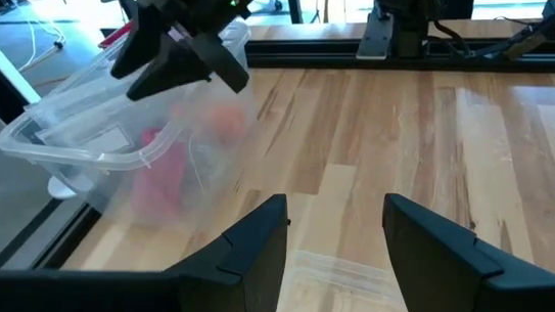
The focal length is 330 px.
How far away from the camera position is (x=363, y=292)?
0.31 m

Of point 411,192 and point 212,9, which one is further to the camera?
point 411,192

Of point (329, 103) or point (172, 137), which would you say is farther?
point (329, 103)

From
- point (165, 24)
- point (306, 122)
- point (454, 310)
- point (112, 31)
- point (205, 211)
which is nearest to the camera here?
point (454, 310)

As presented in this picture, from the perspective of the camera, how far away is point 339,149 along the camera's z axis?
0.45 meters

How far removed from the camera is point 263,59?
0.63 metres

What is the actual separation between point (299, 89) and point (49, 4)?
458.9 cm

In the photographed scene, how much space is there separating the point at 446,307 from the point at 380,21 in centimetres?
65.0

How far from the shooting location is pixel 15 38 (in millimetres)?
3467

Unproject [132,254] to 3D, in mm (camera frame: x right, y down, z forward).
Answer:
(-167, 114, 392)

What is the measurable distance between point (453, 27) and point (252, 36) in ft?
1.33

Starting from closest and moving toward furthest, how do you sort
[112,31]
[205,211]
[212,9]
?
[212,9], [205,211], [112,31]

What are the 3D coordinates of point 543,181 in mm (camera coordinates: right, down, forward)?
(295, 28, 348)

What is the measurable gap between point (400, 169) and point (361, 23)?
1.306ft

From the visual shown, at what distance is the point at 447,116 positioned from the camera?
45.0cm

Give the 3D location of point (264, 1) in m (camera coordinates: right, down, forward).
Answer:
(-0.113, -1.350, 2.882)

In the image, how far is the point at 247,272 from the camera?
0.06m

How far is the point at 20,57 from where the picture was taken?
3.05 m

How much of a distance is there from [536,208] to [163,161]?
38.7 cm

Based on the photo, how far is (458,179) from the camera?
0.37 m

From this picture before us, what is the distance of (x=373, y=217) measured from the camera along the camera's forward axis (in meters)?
0.36

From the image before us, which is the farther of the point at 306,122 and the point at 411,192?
the point at 306,122

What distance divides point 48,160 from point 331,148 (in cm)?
31.8
